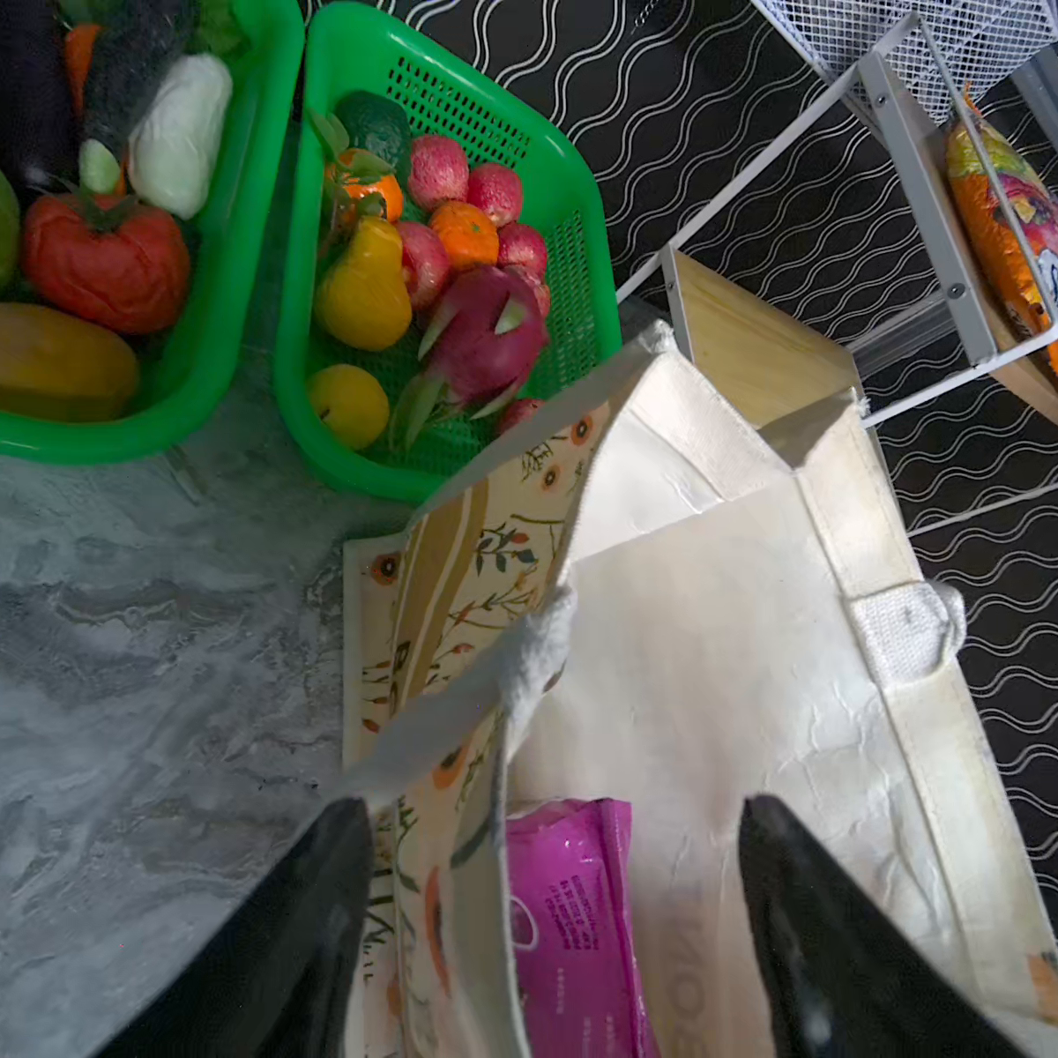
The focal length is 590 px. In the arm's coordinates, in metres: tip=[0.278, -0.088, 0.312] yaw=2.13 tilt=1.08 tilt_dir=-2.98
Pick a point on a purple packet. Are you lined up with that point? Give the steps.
Purple packet: pixel (571, 924)
Going straight down, the gripper lands at: (212, 831)
Offset right in the image ≈ 0.145 m
Offset up in the image ≈ -0.038 m
Image right, in the arm's axes = (cos(yaw), sin(yaw)) = (cos(2.13), sin(2.13)) = (-0.531, 0.848)
Image up, in the arm's axes = (-sin(yaw), cos(yaw)) = (-0.848, -0.531)
Move = offset right × image right + offset up × image up = 0.145 × (-0.531, 0.848) + (-0.038) × (-0.848, -0.531) = (-0.045, 0.143) m
Goal = tip + move = (0.278, -0.088) + (-0.045, 0.143) = (0.233, 0.055) m
Distance to move = √((-0.045)² + 0.143²) = 0.150 m
Lined up (within 0.02 m)? 0.150 ≥ 0.02, so no
